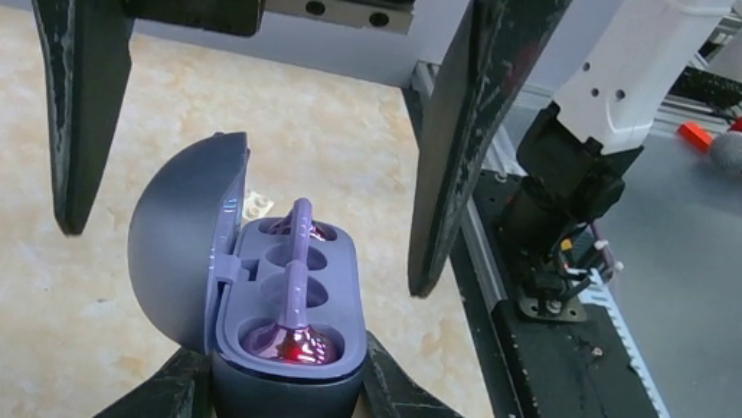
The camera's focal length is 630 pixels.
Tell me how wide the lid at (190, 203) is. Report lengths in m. 0.021 m
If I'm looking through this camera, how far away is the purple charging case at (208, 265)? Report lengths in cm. 11.6 cm
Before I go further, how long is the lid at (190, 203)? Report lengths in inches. 1.7 in
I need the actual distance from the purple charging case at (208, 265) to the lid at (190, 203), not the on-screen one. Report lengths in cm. 1.4 cm
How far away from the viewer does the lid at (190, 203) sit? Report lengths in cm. 12.2 cm
